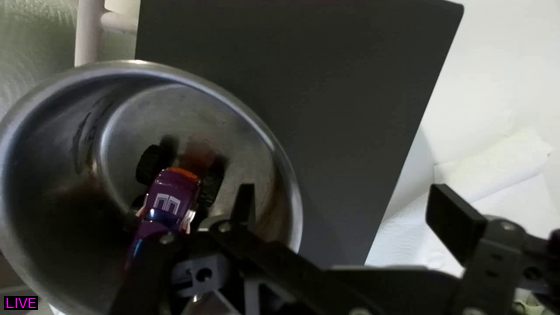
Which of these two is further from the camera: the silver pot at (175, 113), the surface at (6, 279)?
the surface at (6, 279)

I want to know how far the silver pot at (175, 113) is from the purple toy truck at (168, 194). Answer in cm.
about 5.4cm

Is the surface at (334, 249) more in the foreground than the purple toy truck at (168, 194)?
no

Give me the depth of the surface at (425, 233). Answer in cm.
about 47.8cm

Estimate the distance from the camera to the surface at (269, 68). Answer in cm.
about 21.3cm

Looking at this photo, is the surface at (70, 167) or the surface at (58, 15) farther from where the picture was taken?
the surface at (58, 15)

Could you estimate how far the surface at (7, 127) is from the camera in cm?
about 14.7cm

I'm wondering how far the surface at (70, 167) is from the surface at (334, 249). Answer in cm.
about 19.3cm

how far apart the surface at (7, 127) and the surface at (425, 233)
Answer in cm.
about 48.9cm

